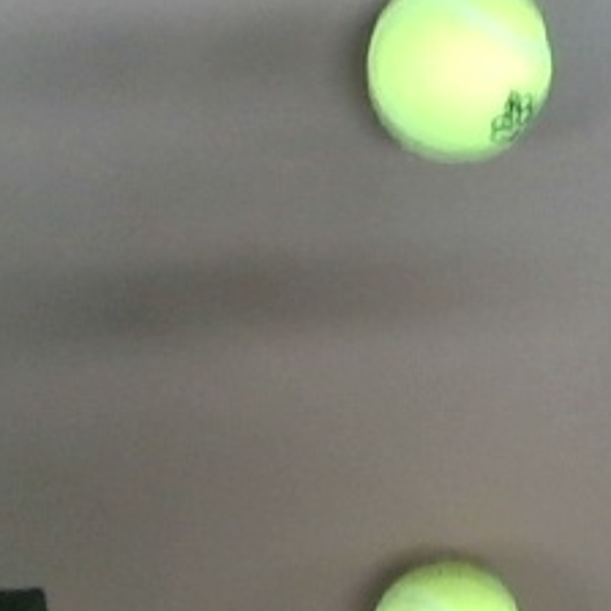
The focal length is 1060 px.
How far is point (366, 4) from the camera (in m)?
0.421
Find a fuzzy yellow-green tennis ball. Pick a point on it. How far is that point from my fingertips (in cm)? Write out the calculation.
Where the fingertips would meet: pixel (362, 604), depth ~ 16.4 cm
Fuzzy yellow-green tennis ball: pixel (459, 64), depth ~ 37.0 cm
Ahead = object depth - fingertip depth = 37.0 - 16.4 = 20.6 cm
Right of the fingertips ~ 2.0 cm
Down from the fingertips ~ -11.4 cm
Distance = sqrt(ahead**2 + right**2 + down**2) = sqrt(20.6**2 + 2.0**2 + (-11.4)**2) = 23.6 cm
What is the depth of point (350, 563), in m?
0.479
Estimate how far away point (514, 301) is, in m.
0.449
